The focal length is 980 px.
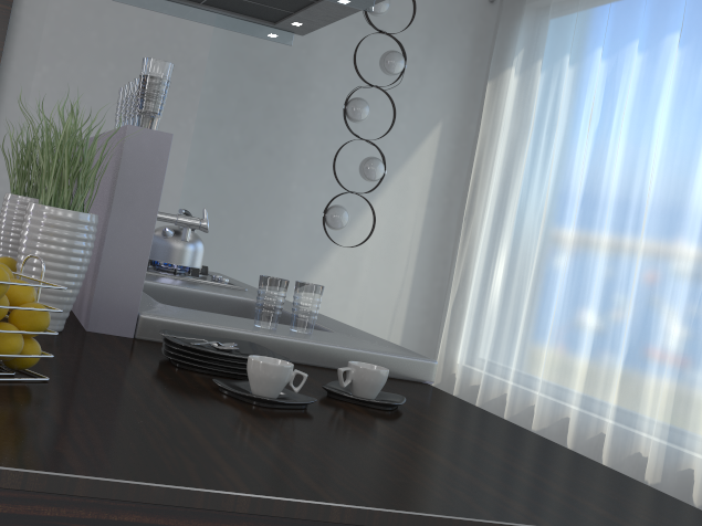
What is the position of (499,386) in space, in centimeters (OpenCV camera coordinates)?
(90, 75, 615)

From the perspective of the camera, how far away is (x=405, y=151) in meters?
6.92

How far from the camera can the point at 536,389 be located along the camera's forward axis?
5816mm

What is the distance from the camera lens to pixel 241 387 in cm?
167

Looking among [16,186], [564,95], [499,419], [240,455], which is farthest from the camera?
[564,95]

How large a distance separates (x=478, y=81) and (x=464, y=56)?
0.20 m

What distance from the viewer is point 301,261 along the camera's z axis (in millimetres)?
6706

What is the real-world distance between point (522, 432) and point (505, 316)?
4.33 metres

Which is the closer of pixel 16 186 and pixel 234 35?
pixel 16 186

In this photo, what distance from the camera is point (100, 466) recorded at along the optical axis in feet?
3.40

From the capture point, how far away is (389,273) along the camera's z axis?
274 inches

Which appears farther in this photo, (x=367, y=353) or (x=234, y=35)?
(x=234, y=35)

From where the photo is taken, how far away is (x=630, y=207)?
17.2ft

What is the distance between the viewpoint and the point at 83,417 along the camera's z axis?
125 cm

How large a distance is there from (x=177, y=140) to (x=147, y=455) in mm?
4502

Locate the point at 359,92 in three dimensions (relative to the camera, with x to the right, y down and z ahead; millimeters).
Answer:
(61, -1183, 6756)

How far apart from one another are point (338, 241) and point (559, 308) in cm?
176

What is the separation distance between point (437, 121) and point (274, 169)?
126cm

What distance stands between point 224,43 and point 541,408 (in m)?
3.04

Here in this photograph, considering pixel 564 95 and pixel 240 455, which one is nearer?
pixel 240 455

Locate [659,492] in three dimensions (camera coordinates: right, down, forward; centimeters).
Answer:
(47, 35, 157)

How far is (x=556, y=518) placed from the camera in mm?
1244

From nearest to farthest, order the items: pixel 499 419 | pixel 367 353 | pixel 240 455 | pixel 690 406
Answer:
pixel 240 455, pixel 499 419, pixel 367 353, pixel 690 406
